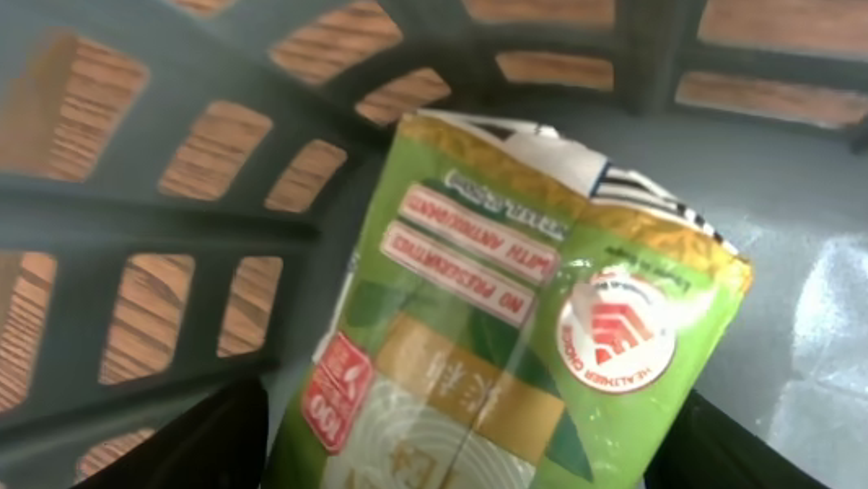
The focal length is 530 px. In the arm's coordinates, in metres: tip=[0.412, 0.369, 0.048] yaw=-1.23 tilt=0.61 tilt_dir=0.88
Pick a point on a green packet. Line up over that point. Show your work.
Green packet: pixel (525, 328)
Spot straight below the gripper: (440, 405)
Gap right in the picture ≈ 0.021 m
Gap up in the picture ≈ 0.019 m
Picture right, in the arm's axes = (cos(yaw), sin(yaw)) = (cos(-1.23), sin(-1.23)) = (0.334, -0.942)
Picture up, in the arm's axes = (-sin(yaw), cos(yaw)) = (0.942, 0.334)
Move = gap right × picture right + gap up × picture up = 0.021 × (0.334, -0.942) + 0.019 × (0.942, 0.334) = (0.025, -0.013) m
Goal = tip + move = (0.412, 0.369) + (0.025, -0.013) = (0.437, 0.356) m
Distance to move = √(0.025² + (-0.013)²) = 0.028 m
Lined up already (within 0.02 m)? 0.028 ≥ 0.02, so no
